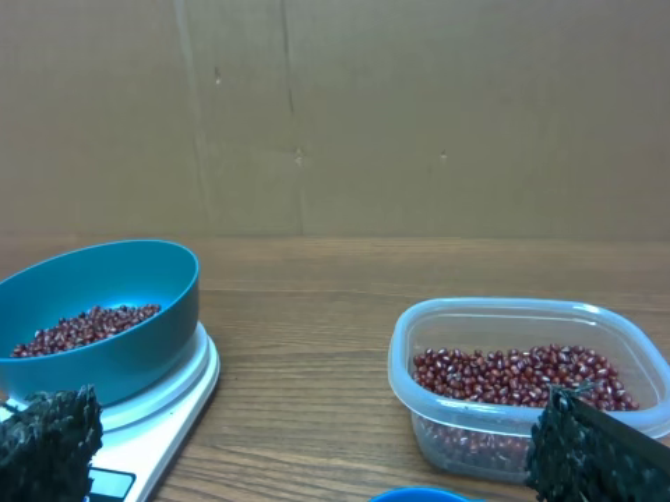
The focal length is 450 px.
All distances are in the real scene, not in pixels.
From the spot at (272, 234) to the spot at (660, 384) it is 0.499 meters.
Of the spot at (648, 250) and the spot at (272, 234), the one farther from the camera is the spot at (272, 234).
Between the spot at (461, 455) and the spot at (408, 230), the distance is 0.381 meters.
The spot at (479, 201) lies at a distance from the spot at (648, 250) of about 0.202 meters.
In terms of distance to the camera, between the spot at (660, 384) and the spot at (408, 230) the larger belongs to the spot at (408, 230).
Relative to the camera, the spot at (479, 201) sits at a depth of 0.585 meters.
The camera's distance to the spot at (461, 455) comes out to 0.271 meters.
